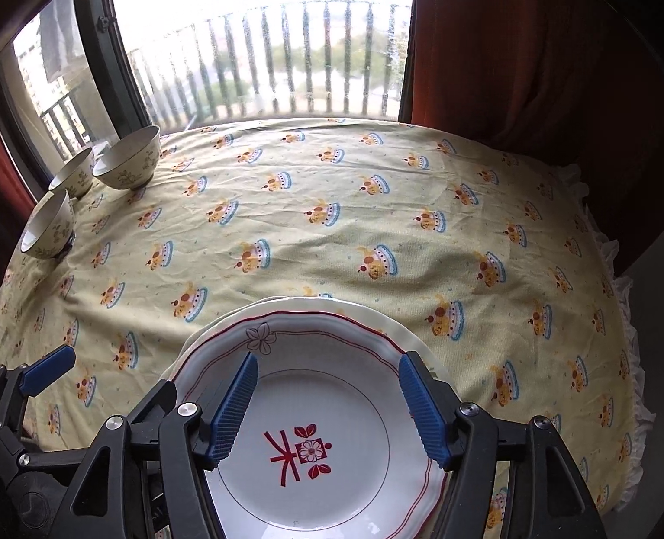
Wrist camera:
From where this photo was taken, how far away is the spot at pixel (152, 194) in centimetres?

31.9

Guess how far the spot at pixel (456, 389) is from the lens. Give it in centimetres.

17.2

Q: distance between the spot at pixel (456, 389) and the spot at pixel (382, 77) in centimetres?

60.6

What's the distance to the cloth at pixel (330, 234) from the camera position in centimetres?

26.5

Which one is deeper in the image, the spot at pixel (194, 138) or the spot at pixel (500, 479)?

spot at pixel (194, 138)

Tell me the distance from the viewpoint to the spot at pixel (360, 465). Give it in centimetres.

13.4

